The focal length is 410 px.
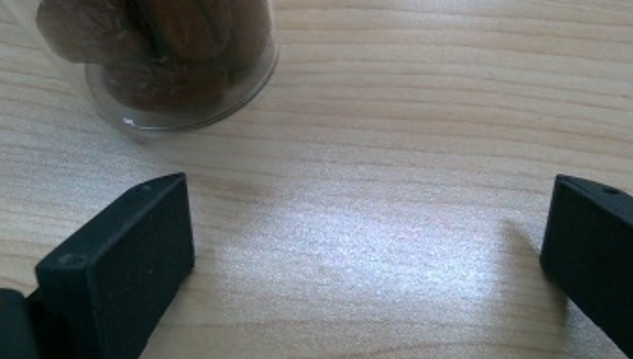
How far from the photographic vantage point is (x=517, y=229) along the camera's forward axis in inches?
4.43

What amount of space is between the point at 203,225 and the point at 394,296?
5.6cm

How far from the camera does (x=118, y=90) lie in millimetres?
114

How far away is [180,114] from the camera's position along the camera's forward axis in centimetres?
12.5

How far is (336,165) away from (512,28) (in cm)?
9.0

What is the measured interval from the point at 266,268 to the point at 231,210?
0.067 feet

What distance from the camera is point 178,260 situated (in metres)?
0.086

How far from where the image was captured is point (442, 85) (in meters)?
0.138

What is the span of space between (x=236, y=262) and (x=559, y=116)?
112 mm

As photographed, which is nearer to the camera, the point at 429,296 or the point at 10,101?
the point at 429,296

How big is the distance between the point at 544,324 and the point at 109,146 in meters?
0.134

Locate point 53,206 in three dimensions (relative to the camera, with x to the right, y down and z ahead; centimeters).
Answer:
(-7.7, 0.8, 12.2)

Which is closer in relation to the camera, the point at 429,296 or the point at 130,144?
the point at 429,296

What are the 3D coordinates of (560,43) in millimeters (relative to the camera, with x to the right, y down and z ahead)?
(90, -50, 145)

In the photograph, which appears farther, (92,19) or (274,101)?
(274,101)

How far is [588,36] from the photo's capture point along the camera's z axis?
0.147 meters

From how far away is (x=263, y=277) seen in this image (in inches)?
4.30

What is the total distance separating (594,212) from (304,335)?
0.070 meters

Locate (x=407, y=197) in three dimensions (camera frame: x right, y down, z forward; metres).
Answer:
(0.027, 0.005, 0.119)

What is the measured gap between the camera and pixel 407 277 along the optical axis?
10.8 centimetres

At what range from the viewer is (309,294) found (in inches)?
4.21
